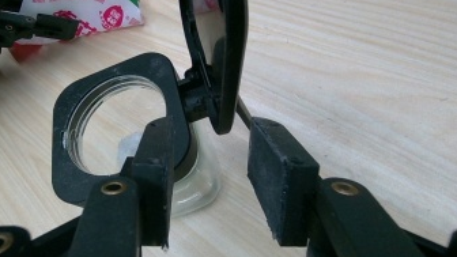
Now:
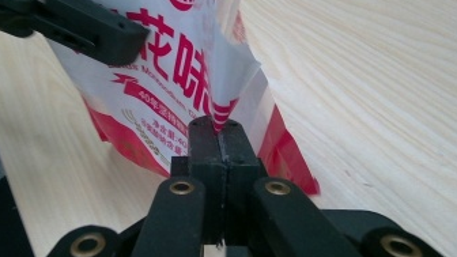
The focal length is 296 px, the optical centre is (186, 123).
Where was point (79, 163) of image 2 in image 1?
[0, 139]
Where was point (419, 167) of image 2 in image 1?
[252, 43]
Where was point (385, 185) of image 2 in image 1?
hidden
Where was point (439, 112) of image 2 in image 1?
out of view
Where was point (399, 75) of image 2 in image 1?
out of view
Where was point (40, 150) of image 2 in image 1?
out of view
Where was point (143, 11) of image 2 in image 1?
moved
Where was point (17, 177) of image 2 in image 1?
out of view
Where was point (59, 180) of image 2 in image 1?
out of view
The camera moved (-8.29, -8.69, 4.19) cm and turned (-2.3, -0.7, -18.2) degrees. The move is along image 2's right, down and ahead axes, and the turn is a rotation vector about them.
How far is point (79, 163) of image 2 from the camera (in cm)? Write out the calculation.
In image 1: (0, 139)
Lens distortion: small
Without the rotation = (0, 139) rotated by (2.3, 0.7, 18.2) degrees = (11, 69)
Parallax in y = 69 - 163 = -94 px
Pixels from centre = 69 - 123 = -54 px
Depth = (focal length · move down - pixels from centre · move ahead) / parallax = (296 · (-8.69) - (-54) · 4.19) / (-94) = (-2572.24 - (-226.26)) / (-94) = -2345.98 / (-94) = 25.0 cm
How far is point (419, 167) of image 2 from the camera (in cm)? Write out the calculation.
In image 1: (252, 43)
Lens distortion: small
Without the rotation = (252, 43) rotated by (2.3, 0.7, 18.2) degrees = (280, 56)
Parallax in x = 280 - 419 = -139 px
Pixels from centre = 280 - 186 = 94 px
Depth = (focal length · move right - pixels from centre · move ahead) / parallax = (296 · (-8.29) - 94 · 4.19) / (-139) = (-2453.84 - 393.86) / (-139) = -2847.7 / (-139) = 20.5 cm
